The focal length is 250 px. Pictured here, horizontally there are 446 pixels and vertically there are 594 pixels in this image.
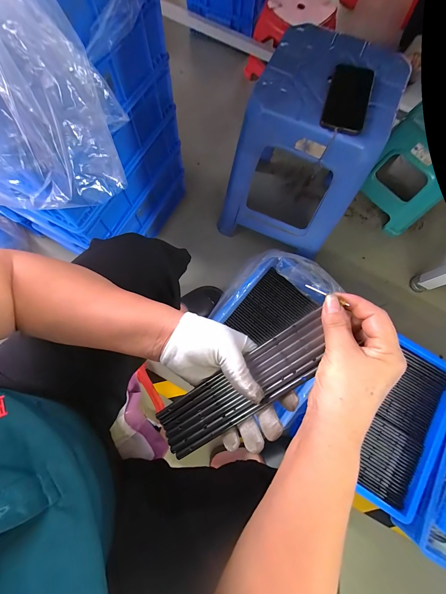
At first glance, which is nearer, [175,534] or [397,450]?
[175,534]

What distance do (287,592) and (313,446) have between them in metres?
0.098

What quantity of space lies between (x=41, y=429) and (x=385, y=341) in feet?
1.003

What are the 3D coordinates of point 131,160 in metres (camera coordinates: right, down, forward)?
(-0.203, -0.301, 0.544)

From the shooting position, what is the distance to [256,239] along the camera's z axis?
84.2 cm

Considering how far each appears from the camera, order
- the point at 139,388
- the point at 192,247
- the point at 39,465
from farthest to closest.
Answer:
the point at 192,247, the point at 139,388, the point at 39,465

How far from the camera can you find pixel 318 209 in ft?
2.026

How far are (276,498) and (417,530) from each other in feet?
2.205

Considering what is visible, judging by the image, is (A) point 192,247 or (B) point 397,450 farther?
(A) point 192,247

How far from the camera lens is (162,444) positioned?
0.510 m

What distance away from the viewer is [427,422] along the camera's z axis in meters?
0.666

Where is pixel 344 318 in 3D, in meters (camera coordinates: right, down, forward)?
(0.116, 0.020, 0.234)

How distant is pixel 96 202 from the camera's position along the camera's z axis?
12.40 inches

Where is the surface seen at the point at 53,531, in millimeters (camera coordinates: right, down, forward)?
(-118, 163, 171)

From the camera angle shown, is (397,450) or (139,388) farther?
(397,450)

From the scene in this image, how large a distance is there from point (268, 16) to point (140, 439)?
4.244ft

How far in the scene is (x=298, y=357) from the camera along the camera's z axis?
25.4 centimetres

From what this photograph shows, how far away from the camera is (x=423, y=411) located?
674 millimetres

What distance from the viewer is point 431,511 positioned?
58.9 cm

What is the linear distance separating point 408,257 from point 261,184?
1.900 feet

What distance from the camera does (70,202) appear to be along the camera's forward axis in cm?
30.4

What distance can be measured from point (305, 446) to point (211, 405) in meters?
0.101

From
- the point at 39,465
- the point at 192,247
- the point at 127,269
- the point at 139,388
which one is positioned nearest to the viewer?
the point at 39,465
